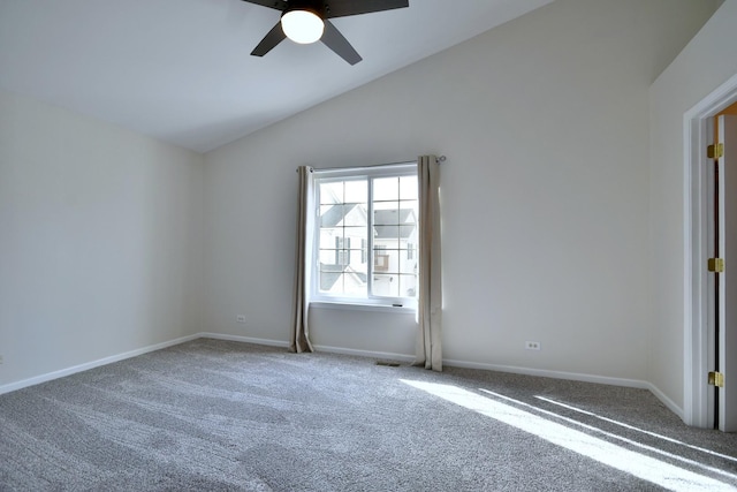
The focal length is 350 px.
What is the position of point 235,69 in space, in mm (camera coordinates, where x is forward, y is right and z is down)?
(3346, -1255, -1663)

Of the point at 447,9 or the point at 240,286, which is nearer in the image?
the point at 447,9

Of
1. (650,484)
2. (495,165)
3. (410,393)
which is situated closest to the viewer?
(650,484)

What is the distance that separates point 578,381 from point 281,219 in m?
3.64

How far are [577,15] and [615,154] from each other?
140 cm

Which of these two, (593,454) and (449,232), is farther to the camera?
(449,232)

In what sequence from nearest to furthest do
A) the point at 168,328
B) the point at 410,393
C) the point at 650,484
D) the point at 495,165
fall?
the point at 650,484
the point at 410,393
the point at 495,165
the point at 168,328

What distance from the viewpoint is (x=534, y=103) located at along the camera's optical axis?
11.5ft

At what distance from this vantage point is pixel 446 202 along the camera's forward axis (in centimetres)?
379

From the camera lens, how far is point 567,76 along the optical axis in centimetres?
341

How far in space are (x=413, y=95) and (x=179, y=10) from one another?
233cm

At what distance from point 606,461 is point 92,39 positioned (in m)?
4.43

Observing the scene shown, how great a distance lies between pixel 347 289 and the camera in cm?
434

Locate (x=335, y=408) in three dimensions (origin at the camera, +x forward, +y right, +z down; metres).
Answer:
(2.73, -0.25, 1.25)

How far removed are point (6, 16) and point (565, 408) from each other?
4.78 meters

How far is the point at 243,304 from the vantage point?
465 centimetres

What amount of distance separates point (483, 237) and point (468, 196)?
0.46 metres

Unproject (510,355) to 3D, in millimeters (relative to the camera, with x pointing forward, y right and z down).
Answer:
(3568, 1432, 1101)

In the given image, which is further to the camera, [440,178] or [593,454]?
[440,178]

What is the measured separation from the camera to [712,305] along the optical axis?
2.41 metres

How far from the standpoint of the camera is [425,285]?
3.69 m

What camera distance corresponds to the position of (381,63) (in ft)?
12.6

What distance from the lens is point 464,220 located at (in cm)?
372
